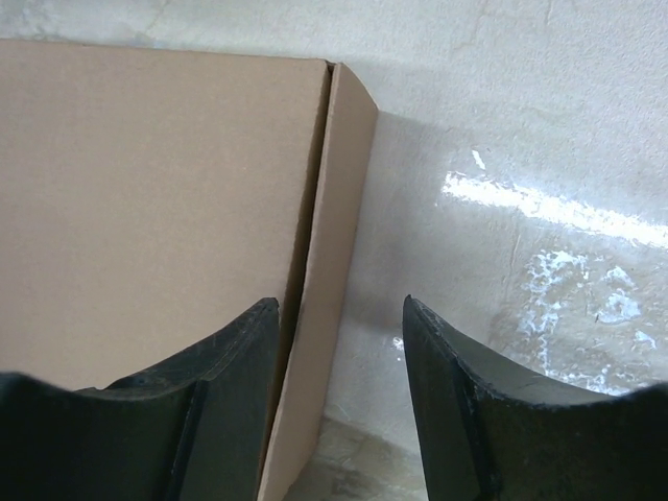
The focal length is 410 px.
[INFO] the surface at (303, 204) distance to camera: 15.0cm
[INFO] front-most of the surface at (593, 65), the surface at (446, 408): The surface at (446, 408)
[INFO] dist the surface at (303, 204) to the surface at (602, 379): 15.1cm
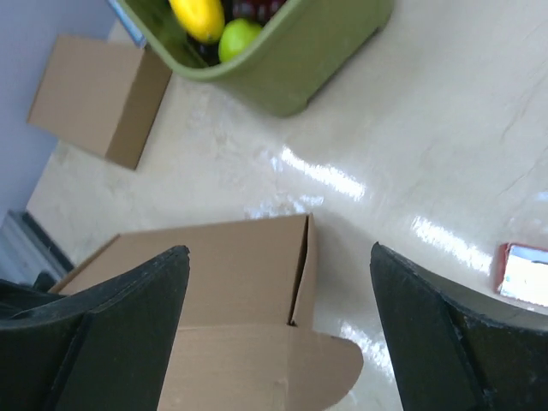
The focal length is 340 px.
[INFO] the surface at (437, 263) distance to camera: 36.2cm
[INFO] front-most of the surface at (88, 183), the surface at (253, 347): The surface at (253, 347)
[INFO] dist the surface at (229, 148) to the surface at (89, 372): 44.8cm
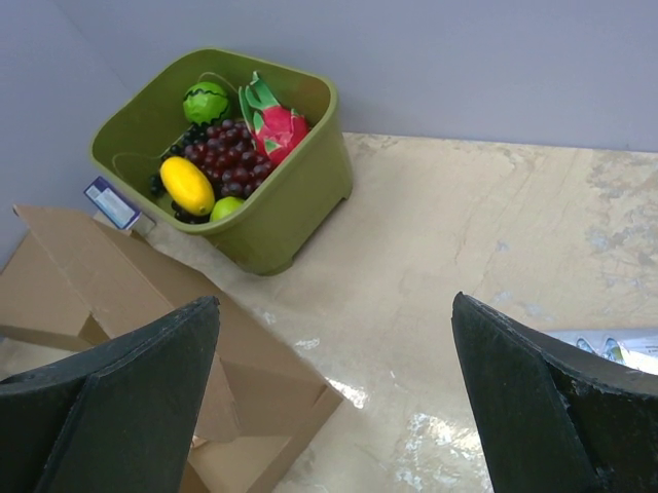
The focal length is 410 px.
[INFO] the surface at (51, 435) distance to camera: 6.3cm
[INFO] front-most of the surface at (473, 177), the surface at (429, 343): The surface at (429, 343)
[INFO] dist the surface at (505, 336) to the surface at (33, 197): 88.8cm
